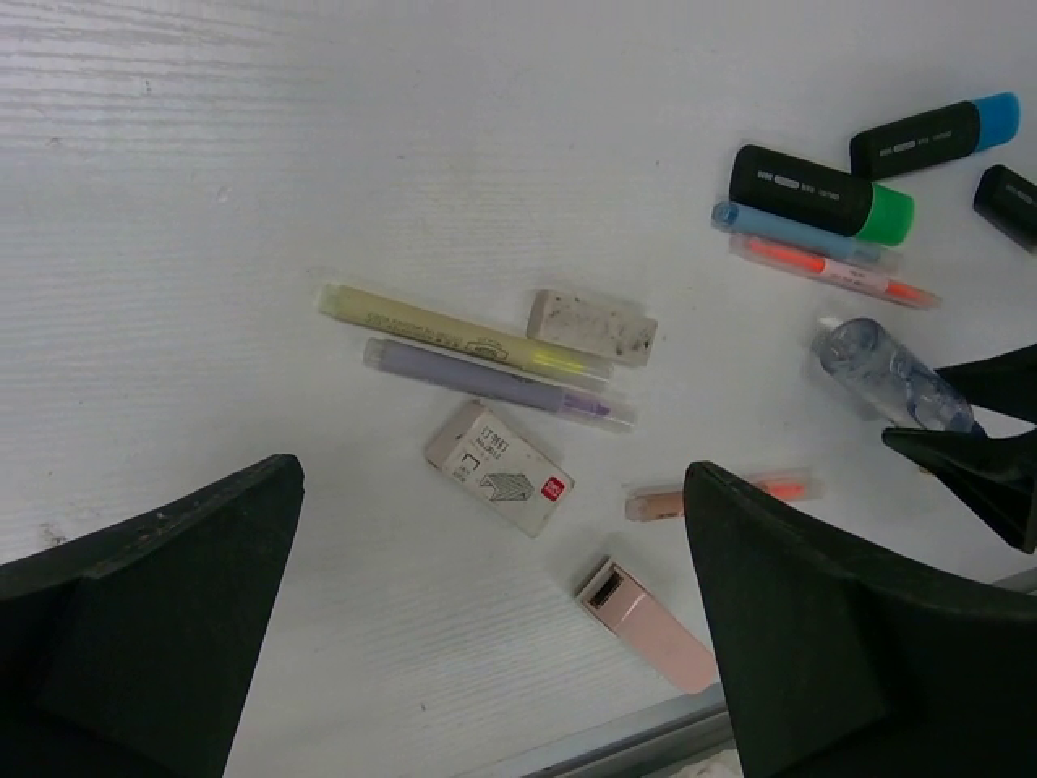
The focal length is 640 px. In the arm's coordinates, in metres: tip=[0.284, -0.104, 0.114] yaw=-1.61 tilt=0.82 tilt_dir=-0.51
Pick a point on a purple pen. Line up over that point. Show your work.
Purple pen: pixel (394, 357)
Spot straight below the gripper: (383, 402)
Gap right in the picture ≈ 0.003 m
Gap up in the picture ≈ 0.018 m
Picture right, in the arm's axes = (cos(yaw), sin(yaw)) = (cos(-1.61), sin(-1.61)) = (-0.039, -0.999)
Picture up, in the arm's axes = (-sin(yaw), cos(yaw)) = (0.999, -0.039)
Move = gap right × picture right + gap up × picture up = 0.003 × (-0.039, -0.999) + 0.018 × (0.999, -0.039) = (0.018, -0.004) m
Goal = tip + move = (0.284, -0.104) + (0.018, -0.004) = (0.302, -0.108) m
Distance to move = √(0.018² + (-0.004)²) = 0.018 m
Lined up to begin with (within 0.02 m)? 0.018 < 0.02, so yes
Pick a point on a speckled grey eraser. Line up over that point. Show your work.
Speckled grey eraser: pixel (574, 323)
Spot straight below the gripper: (383, 402)
Gap right in the picture ≈ 0.074 m
Gap up in the picture ≈ 0.029 m
Picture right, in the arm's axes = (cos(yaw), sin(yaw)) = (cos(-1.61), sin(-1.61)) = (-0.039, -0.999)
Picture up, in the arm's axes = (-sin(yaw), cos(yaw)) = (0.999, -0.039)
Move = gap right × picture right + gap up × picture up = 0.074 × (-0.039, -0.999) + 0.029 × (0.999, -0.039) = (0.026, -0.075) m
Goal = tip + move = (0.284, -0.104) + (0.026, -0.075) = (0.310, -0.179) m
Distance to move = √(0.026² + (-0.075)²) = 0.079 m
Lined up to begin with (within 0.02 m)? 0.079 ≥ 0.02, so no
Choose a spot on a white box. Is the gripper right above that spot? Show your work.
White box: pixel (477, 453)
Spot straight below the gripper: (383, 402)
Gap right in the picture ≈ 0.032 m
Gap up in the picture ≈ -0.019 m
Picture right, in the arm's axes = (cos(yaw), sin(yaw)) = (cos(-1.61), sin(-1.61)) = (-0.039, -0.999)
Picture up, in the arm's axes = (-sin(yaw), cos(yaw)) = (0.999, -0.039)
Move = gap right × picture right + gap up × picture up = 0.032 × (-0.039, -0.999) + (-0.019) × (0.999, -0.039) = (-0.020, -0.031) m
Goal = tip + move = (0.284, -0.104) + (-0.020, -0.031) = (0.264, -0.135) m
Distance to move = √((-0.020)² + (-0.031)²) = 0.037 m
Lined up (within 0.02 m)? 0.037 ≥ 0.02, so no
